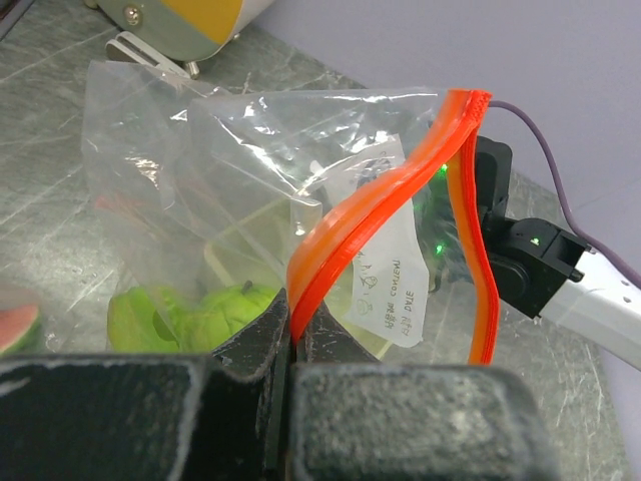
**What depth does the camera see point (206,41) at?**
It's roughly 49.0 centimeters from the lens.

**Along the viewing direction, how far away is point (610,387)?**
Depth: 76.8 centimeters.

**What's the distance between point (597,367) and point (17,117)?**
Around 102.6 centimeters.

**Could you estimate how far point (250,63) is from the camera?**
Roughly 63.8 centimeters.

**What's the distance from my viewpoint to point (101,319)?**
The camera is 38.6 centimeters from point (101,319).

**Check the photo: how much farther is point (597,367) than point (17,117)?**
Something like 34.9 centimeters.

